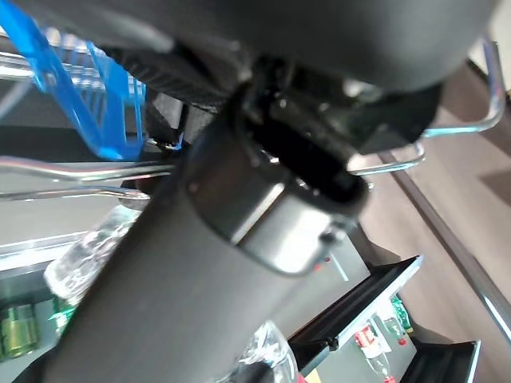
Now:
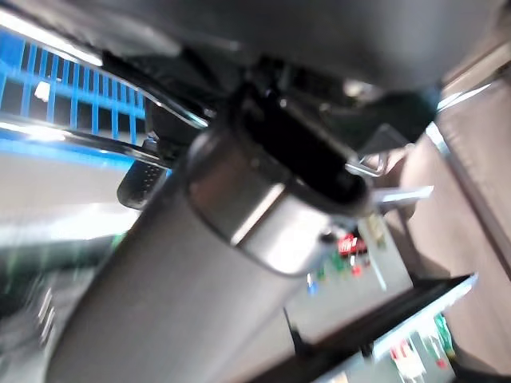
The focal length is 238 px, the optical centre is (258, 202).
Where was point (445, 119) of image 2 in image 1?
hidden
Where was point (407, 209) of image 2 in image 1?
hidden
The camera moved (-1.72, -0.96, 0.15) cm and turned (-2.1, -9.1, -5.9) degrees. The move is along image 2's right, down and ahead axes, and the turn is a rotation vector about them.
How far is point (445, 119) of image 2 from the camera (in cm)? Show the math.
In image 1: hidden, so can't triangulate
Depth by eye ≈ 125.0 cm
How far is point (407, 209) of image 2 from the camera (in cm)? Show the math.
In image 1: hidden, so can't triangulate
Depth by eye ≈ 144.5 cm
